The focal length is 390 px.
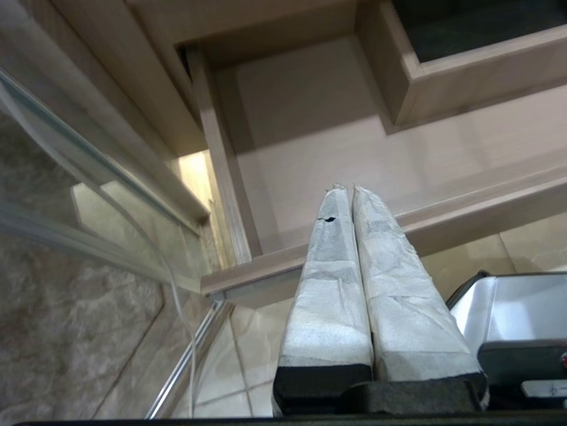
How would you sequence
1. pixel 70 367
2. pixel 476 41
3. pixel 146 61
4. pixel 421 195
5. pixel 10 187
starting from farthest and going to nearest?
pixel 70 367 → pixel 476 41 → pixel 421 195 → pixel 146 61 → pixel 10 187

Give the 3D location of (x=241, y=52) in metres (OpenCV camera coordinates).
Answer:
(-0.066, -0.258, 0.625)

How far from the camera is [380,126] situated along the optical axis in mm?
592

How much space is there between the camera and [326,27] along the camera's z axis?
2.023 feet

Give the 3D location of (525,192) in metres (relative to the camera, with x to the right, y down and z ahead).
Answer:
(0.227, -0.019, 0.336)

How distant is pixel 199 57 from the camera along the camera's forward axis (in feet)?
1.676

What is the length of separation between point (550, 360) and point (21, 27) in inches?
26.94

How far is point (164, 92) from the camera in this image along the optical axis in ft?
1.680

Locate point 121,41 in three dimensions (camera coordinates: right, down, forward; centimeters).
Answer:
(-17.2, -18.4, 42.5)

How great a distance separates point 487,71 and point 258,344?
0.619m

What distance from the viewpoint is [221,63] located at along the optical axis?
63.4cm

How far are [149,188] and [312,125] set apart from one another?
0.868 ft

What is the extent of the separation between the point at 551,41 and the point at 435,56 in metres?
0.205

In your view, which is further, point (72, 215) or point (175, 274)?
point (175, 274)

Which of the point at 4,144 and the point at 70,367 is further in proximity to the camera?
the point at 70,367

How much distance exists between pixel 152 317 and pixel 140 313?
26 millimetres

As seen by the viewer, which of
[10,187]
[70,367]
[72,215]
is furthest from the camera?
[70,367]

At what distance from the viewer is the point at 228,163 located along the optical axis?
46.6cm

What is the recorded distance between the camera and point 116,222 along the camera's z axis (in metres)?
0.444

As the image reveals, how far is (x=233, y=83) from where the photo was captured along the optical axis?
2.087 ft

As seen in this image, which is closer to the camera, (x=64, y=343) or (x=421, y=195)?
(x=421, y=195)

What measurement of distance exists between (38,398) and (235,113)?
0.648 metres

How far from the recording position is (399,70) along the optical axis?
0.508 metres
